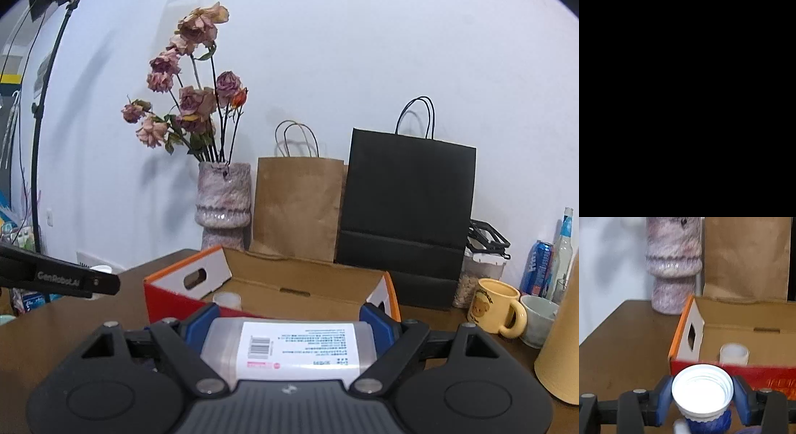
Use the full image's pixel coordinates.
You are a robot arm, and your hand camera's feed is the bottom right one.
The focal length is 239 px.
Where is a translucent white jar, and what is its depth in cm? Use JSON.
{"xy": [734, 353], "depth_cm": 38.9}
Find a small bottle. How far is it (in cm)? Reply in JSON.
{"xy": [702, 397], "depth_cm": 13.2}
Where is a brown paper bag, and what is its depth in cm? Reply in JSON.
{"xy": [747, 253], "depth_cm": 52.8}
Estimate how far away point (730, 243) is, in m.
0.533
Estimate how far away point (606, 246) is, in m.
0.622
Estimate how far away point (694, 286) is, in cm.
57.9
